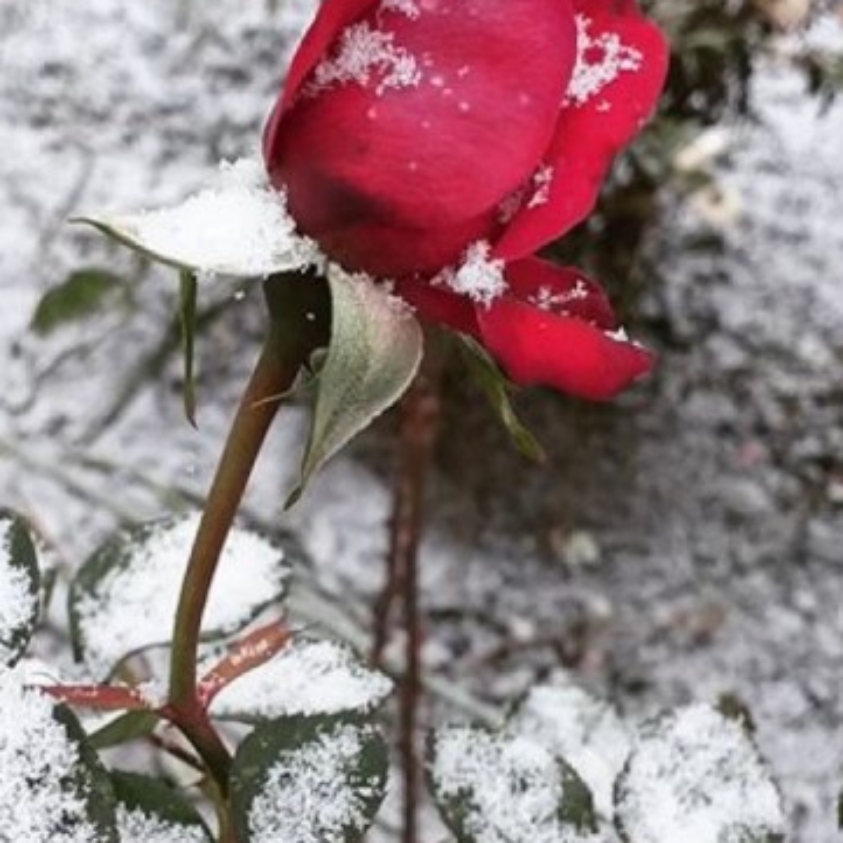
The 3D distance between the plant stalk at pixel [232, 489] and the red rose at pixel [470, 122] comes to 2in.
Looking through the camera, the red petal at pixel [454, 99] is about 12in away.
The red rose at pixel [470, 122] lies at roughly 12in from the camera.
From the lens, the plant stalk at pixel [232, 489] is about 13in away.
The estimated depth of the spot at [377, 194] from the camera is 12in.
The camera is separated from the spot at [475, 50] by 12in.
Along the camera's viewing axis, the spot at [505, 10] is 12in out.
